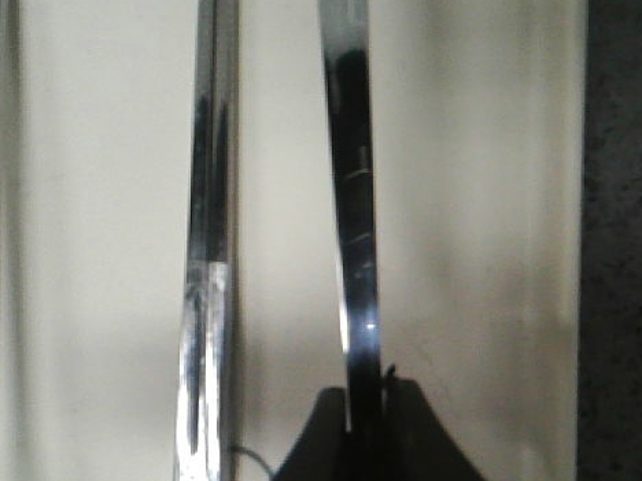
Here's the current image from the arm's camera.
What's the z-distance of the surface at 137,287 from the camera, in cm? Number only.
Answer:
15.6
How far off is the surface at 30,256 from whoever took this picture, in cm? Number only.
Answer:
16.0
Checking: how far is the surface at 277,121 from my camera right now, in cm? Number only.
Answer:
15.1
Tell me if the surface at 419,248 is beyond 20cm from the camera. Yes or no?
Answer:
no
